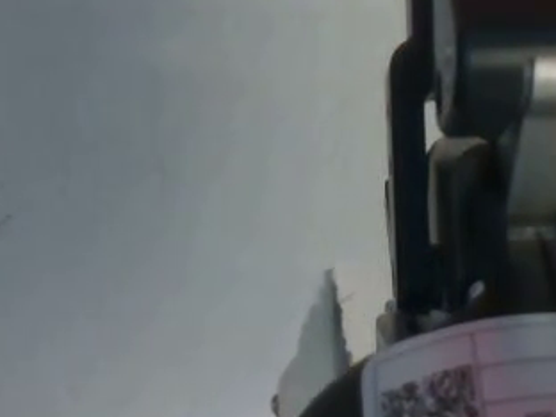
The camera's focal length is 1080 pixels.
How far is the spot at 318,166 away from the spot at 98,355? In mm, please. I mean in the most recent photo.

About 164mm.

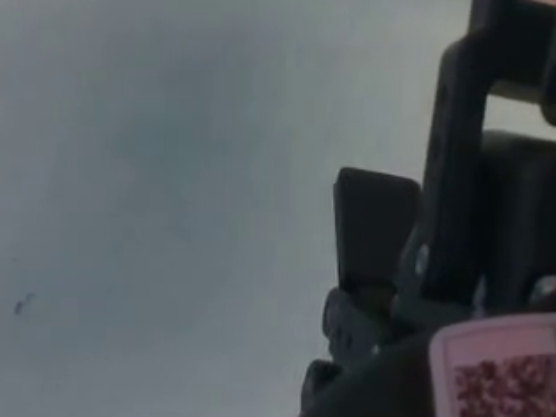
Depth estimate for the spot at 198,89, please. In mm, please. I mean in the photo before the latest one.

Roughly 440mm from the viewpoint.

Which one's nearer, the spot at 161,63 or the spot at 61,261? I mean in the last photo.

It looks like the spot at 161,63 is nearer.

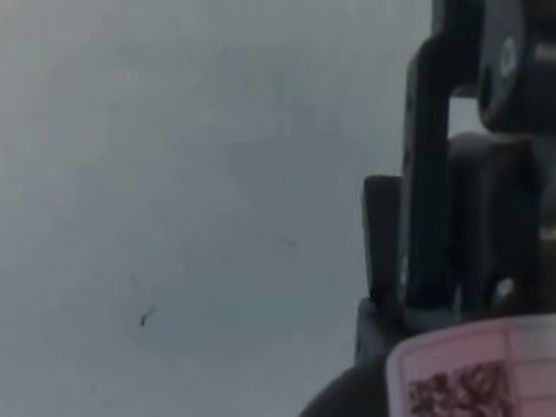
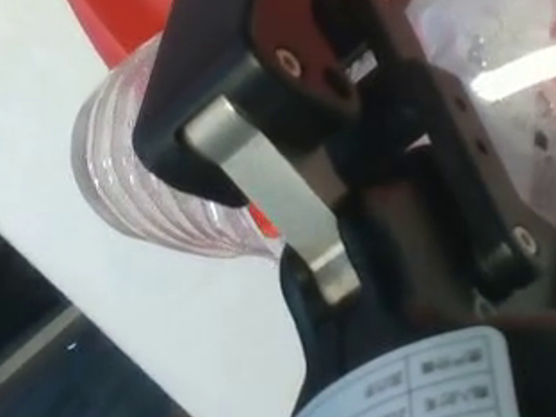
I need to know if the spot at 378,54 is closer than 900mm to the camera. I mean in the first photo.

yes

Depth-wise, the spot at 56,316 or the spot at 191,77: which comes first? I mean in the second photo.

The spot at 191,77 is nearer the lens.

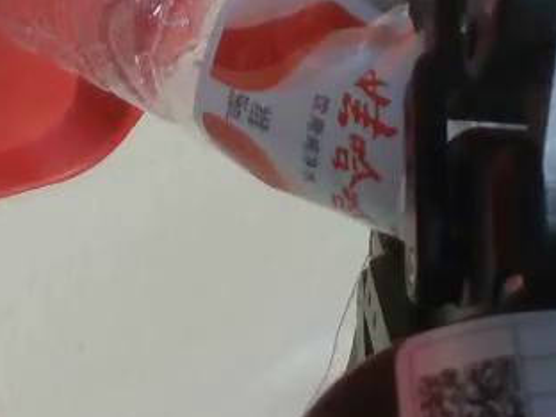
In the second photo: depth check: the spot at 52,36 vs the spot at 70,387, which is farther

That would be the spot at 70,387.

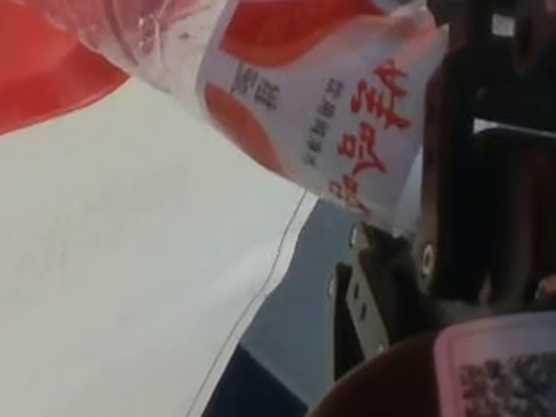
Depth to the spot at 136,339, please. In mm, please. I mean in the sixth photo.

Looks like 611mm.

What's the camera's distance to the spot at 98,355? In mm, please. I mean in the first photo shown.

It's 557mm away.

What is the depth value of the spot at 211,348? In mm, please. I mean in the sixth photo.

Somewhere near 718mm.

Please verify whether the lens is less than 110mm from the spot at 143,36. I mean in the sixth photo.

no

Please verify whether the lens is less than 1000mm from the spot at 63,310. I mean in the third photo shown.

yes

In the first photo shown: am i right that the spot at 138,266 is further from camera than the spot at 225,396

no

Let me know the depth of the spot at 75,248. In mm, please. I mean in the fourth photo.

It's about 671mm away.

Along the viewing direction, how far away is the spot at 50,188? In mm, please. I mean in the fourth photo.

The spot at 50,188 sits about 654mm away.

